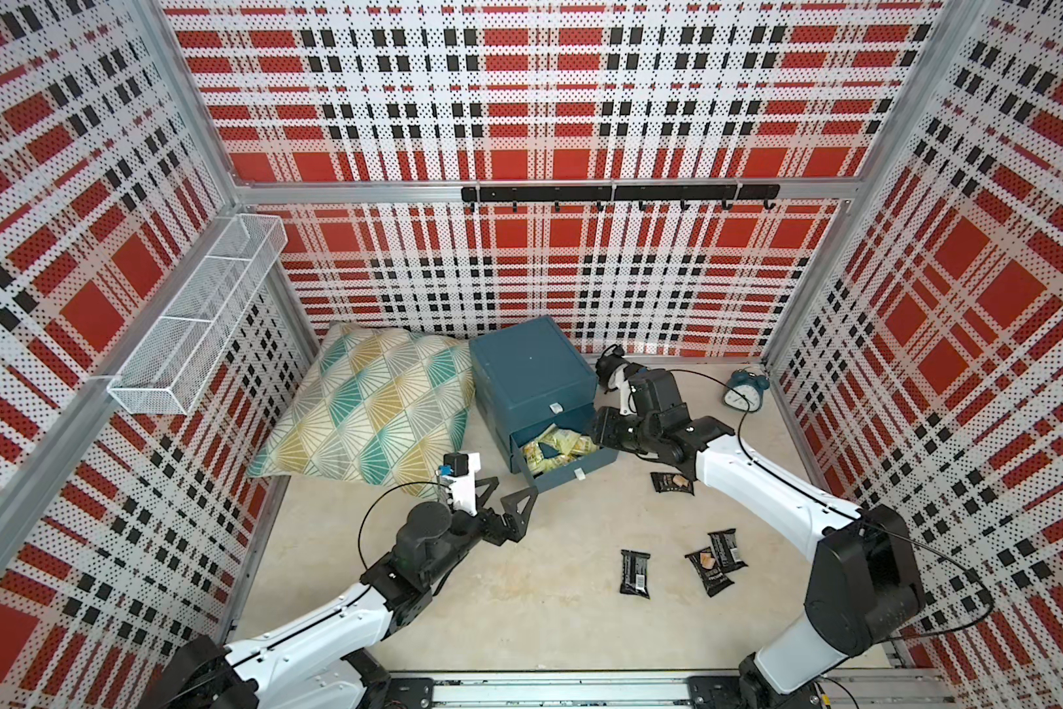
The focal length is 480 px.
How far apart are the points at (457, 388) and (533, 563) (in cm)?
38.8
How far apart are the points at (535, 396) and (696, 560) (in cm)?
42.6
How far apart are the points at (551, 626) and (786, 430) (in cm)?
70.0
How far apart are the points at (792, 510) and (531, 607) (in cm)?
51.2
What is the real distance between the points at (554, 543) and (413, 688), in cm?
33.9
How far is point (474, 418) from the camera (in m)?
1.119
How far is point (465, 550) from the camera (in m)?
0.691
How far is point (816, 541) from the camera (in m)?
0.472
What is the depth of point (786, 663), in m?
0.598
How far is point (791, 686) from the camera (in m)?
0.612
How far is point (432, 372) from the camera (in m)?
1.004
